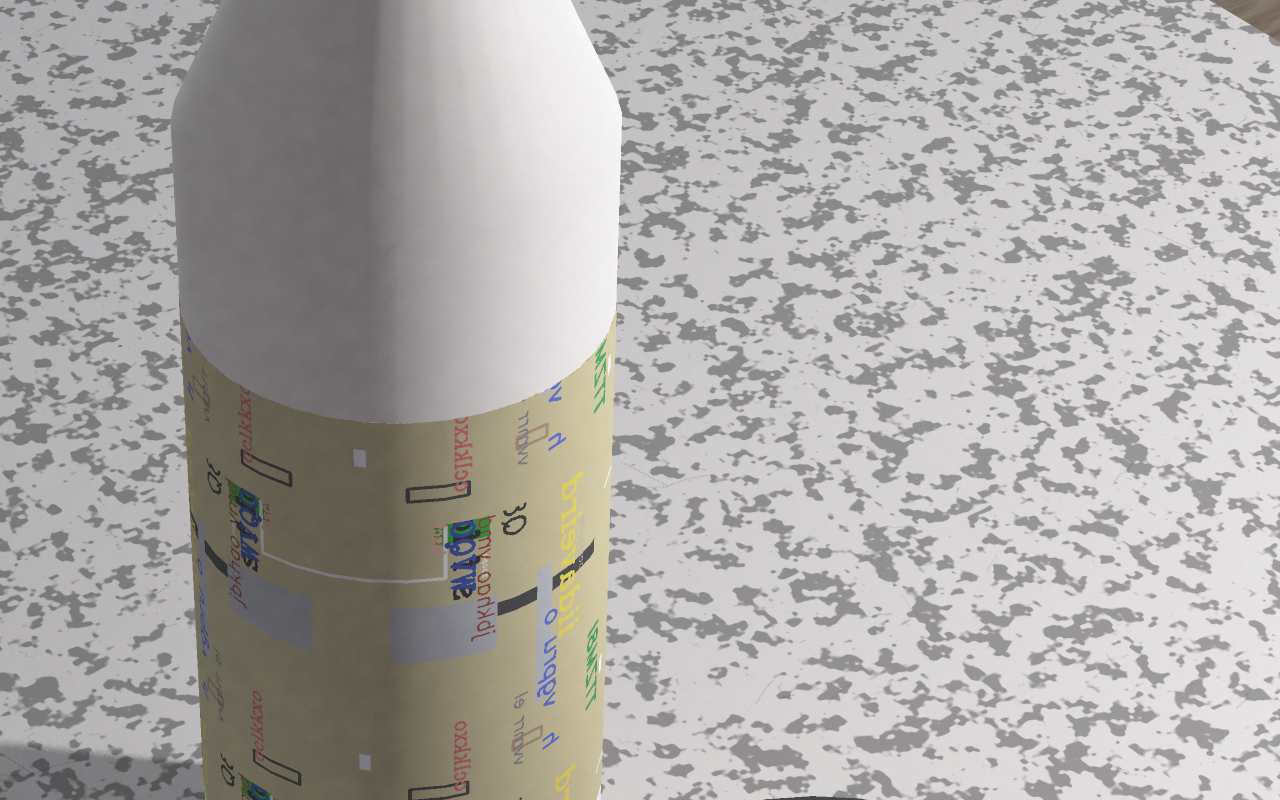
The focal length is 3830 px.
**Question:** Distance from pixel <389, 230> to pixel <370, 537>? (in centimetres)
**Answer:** 6.2 cm.

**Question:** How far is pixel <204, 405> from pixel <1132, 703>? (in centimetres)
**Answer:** 24.7 cm.

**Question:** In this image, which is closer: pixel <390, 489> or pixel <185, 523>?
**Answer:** Pixel <390, 489>.

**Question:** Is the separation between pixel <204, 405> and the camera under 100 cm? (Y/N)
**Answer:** Y.

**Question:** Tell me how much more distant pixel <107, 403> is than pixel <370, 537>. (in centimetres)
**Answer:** 23.8 cm.

